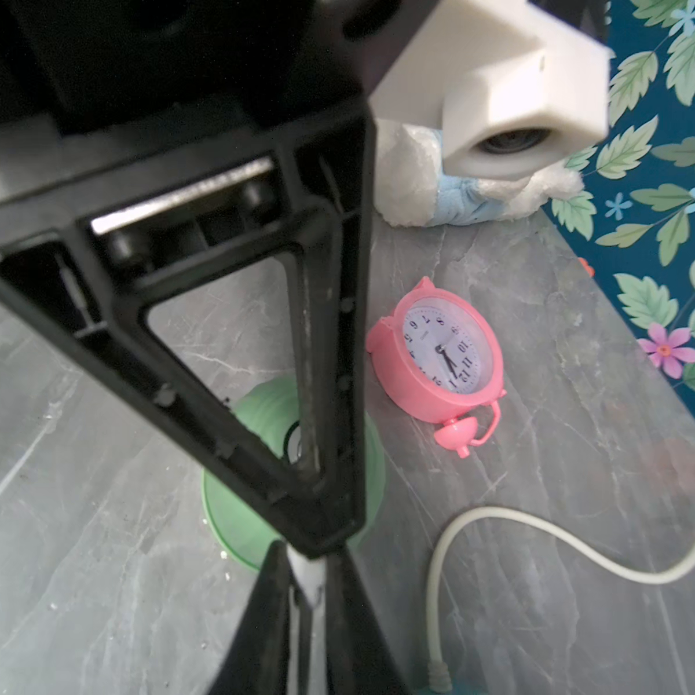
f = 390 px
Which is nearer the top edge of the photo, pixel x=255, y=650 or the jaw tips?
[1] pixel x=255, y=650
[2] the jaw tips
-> [2] the jaw tips
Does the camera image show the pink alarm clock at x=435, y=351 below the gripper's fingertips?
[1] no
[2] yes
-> [1] no
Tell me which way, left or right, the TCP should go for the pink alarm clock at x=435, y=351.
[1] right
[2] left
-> [1] right
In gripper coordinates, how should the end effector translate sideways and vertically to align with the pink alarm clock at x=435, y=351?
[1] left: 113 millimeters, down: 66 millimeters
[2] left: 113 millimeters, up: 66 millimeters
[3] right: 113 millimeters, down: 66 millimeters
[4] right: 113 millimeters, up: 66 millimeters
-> [3] right: 113 millimeters, down: 66 millimeters
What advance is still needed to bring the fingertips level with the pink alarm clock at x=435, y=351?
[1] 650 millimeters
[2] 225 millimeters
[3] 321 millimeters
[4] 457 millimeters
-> [2] 225 millimeters
